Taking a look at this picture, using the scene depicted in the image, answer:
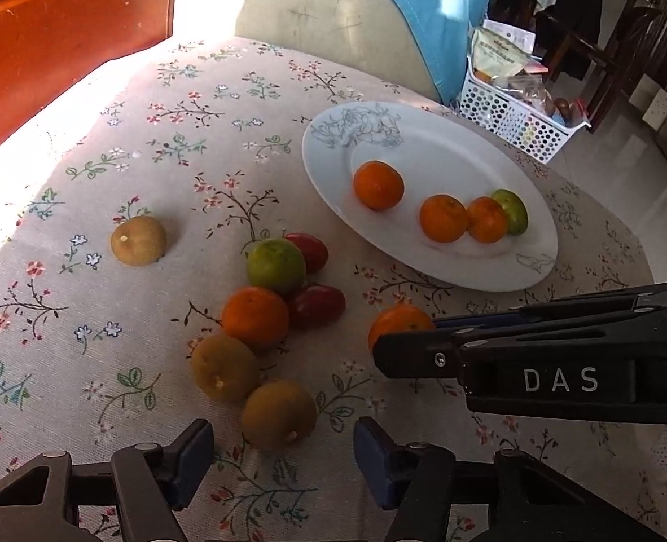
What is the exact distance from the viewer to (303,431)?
153mm

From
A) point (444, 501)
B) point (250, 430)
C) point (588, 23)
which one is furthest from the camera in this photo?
point (588, 23)

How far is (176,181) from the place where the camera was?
251mm

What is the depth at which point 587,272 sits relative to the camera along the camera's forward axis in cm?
31.1

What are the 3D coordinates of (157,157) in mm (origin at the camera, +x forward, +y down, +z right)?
(262, -81, -117)

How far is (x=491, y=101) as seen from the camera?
1145 mm

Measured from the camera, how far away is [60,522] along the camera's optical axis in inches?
2.08

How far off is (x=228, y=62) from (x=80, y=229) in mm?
249

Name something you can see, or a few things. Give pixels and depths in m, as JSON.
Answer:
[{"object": "brown fruit", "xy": [278, 414], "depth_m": 0.148}]

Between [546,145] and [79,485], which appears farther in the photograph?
[546,145]

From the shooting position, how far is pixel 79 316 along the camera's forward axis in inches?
6.87

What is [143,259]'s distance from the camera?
0.642 ft

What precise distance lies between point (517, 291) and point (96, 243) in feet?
0.862

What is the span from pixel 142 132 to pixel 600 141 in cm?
220.1

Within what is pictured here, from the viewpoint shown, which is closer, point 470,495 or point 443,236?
point 470,495

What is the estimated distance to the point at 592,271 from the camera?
0.314 m

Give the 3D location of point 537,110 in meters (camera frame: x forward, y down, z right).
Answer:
(1.101, -0.497, 0.618)

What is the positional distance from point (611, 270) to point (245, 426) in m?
0.344
